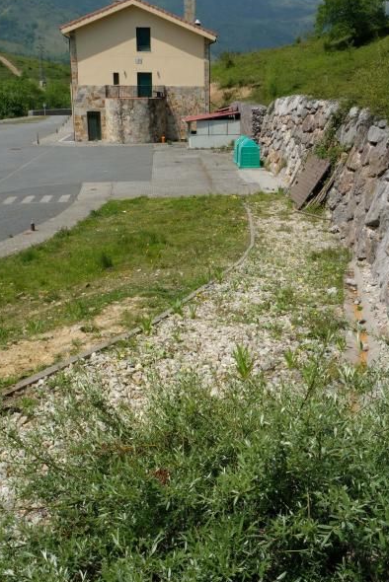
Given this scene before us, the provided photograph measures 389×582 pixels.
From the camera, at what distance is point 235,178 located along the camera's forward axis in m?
25.9

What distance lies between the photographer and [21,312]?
1141cm

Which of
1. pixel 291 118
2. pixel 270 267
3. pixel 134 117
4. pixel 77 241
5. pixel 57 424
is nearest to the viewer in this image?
pixel 57 424

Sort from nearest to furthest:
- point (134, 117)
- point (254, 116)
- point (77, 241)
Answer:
point (77, 241) < point (254, 116) < point (134, 117)

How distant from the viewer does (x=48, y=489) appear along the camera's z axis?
420 cm

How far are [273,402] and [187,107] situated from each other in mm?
42109

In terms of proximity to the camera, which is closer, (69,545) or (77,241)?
(69,545)

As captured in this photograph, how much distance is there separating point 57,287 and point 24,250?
3847 mm

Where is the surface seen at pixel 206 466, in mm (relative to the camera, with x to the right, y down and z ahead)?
(83, 1168, 4030)

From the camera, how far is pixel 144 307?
10.9 m

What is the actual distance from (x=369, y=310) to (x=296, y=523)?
7268mm

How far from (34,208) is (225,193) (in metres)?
6.97

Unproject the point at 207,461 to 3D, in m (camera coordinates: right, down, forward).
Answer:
(0.09, 1.13, 4.01)

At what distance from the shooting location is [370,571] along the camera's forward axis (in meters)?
3.55

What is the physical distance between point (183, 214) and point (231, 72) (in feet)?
123

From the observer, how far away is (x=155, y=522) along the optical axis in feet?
12.4

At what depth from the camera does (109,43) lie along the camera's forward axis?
42757 mm

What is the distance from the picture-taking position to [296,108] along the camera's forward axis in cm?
2511

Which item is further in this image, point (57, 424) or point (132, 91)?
point (132, 91)

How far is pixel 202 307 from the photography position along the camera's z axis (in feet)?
34.8

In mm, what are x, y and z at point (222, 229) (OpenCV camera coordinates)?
(780, -1710, 16696)

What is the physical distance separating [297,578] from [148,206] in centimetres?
1802

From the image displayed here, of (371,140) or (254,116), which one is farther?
(254,116)
